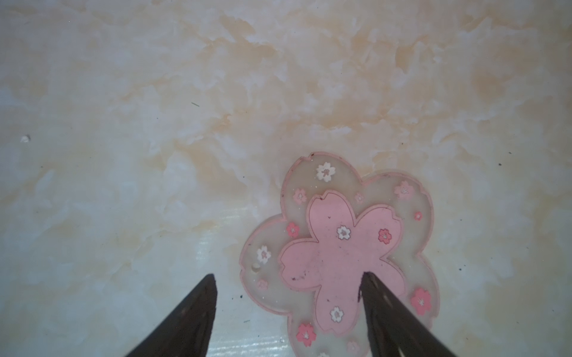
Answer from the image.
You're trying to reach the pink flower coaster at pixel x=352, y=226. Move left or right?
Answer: right
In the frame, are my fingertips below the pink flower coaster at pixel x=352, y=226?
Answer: yes
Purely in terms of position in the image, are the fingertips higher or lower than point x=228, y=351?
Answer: higher
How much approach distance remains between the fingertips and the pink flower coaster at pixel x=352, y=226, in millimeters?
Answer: 60 mm
